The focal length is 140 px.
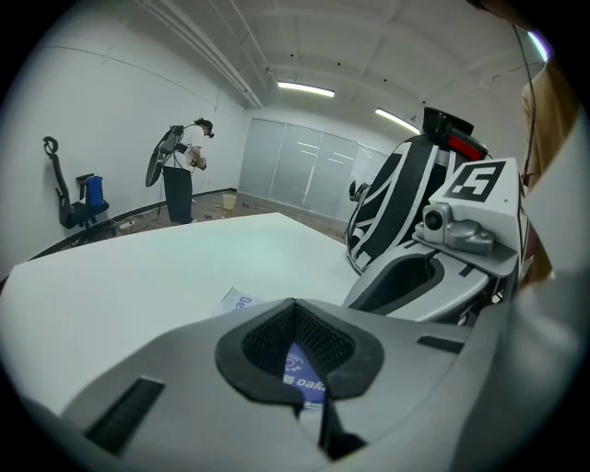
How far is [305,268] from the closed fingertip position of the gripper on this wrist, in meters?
0.20

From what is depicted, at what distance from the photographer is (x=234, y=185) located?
415.4 centimetres

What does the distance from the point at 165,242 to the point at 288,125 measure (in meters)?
4.42

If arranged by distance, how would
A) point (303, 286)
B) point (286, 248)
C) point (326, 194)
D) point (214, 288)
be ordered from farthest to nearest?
point (326, 194) > point (286, 248) > point (303, 286) > point (214, 288)

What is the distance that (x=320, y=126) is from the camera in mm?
3301

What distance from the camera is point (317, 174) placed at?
148.40 inches

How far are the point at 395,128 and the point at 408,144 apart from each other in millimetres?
4778

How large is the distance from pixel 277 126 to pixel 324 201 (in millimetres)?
2615

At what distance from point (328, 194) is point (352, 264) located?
3.86 meters

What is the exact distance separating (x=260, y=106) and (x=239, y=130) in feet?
3.09

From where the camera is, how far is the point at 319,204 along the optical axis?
4045 mm

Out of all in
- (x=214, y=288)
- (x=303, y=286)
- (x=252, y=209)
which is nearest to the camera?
(x=214, y=288)

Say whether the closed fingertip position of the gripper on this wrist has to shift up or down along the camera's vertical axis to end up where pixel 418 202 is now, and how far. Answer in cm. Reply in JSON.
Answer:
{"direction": "up", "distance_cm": 10.9}

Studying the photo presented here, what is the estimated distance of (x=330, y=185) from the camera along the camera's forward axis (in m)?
3.82

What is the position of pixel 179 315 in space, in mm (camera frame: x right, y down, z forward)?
(-146, 106, 131)

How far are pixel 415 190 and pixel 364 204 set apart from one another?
0.450 ft

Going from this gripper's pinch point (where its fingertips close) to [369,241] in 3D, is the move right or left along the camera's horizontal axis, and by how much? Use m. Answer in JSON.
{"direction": "right", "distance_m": 0.170}

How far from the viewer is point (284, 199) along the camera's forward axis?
4140 millimetres

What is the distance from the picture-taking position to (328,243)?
0.47m

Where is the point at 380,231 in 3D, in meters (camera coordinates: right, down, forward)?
(0.190, -0.002, 0.274)

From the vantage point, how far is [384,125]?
9.784ft

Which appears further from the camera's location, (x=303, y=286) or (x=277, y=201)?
(x=277, y=201)

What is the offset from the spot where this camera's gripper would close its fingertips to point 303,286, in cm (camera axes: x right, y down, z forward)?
(1.2, 4.9, 14.5)

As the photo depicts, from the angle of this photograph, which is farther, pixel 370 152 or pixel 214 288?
pixel 370 152

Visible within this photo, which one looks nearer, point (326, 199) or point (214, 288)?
point (214, 288)

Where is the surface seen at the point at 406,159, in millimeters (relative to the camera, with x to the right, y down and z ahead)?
(247, -161, 233)

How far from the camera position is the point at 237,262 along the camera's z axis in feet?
0.86
